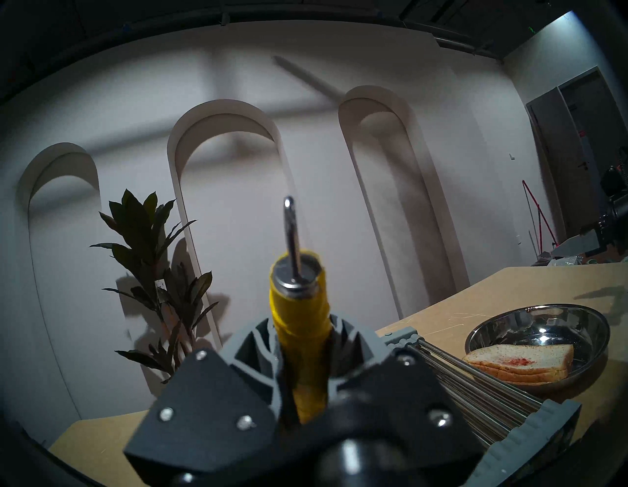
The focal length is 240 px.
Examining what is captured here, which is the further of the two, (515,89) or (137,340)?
(515,89)

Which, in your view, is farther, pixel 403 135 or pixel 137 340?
pixel 403 135

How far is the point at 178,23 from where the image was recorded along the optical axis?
1.57m

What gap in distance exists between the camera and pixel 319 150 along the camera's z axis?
177.6 cm

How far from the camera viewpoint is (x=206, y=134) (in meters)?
1.76

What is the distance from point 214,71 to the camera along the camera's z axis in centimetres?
163.8

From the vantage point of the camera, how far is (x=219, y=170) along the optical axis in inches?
69.39

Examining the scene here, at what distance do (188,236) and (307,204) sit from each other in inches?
33.26

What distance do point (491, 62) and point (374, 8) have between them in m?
2.37

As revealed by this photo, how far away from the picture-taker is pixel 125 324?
146.5 centimetres

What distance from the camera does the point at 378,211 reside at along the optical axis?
2056mm

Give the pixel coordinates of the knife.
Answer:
(298, 323)

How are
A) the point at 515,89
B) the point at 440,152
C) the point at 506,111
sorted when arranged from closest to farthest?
1. the point at 440,152
2. the point at 506,111
3. the point at 515,89

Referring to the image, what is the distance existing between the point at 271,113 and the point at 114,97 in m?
1.18

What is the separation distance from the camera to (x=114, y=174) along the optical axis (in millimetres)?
1392

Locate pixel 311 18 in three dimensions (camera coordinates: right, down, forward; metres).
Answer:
(0.028, -2.142, 1.964)

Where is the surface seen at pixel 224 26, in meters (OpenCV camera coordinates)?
(-0.711, -1.809, 1.694)

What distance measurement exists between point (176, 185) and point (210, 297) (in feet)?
2.71
